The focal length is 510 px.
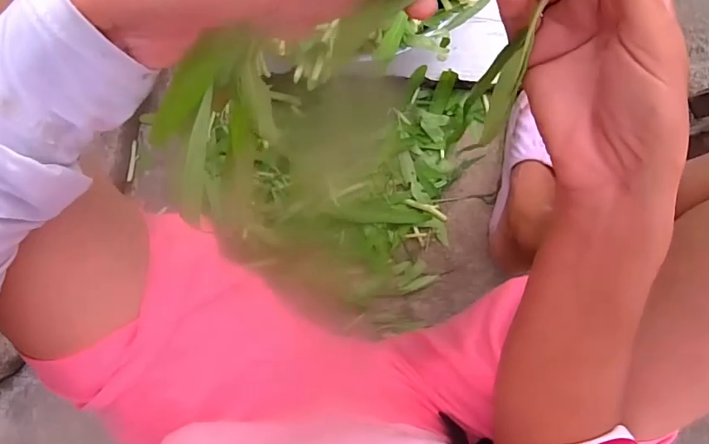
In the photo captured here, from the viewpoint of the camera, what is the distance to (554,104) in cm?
19.4

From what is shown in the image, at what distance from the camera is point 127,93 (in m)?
0.17

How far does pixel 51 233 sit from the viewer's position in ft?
0.83

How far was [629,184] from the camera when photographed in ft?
0.58

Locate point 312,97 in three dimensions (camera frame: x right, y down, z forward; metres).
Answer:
(-0.051, -0.156, 0.619)

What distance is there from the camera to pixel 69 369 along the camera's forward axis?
26.9cm

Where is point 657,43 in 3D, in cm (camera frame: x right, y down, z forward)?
(10.6, -6.1, 14.5)

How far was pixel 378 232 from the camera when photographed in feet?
2.10

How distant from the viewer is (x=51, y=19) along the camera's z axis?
0.12 meters

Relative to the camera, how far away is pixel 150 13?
132 mm

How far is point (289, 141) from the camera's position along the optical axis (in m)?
0.62

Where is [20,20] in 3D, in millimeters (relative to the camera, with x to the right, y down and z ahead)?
(-100, -61, 120)
